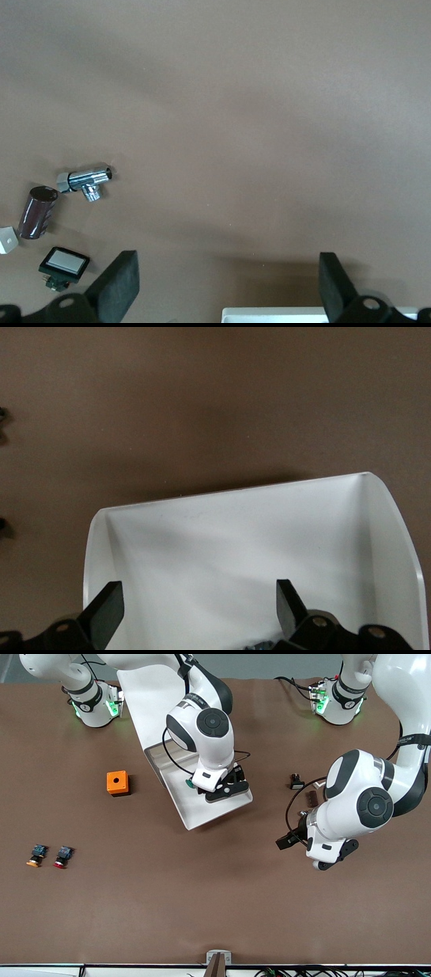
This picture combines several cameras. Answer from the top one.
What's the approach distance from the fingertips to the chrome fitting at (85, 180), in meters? Roughly 0.194 meters ahead of the tips.
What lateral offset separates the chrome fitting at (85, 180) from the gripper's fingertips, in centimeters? Best guess: 18.0 centimeters left.
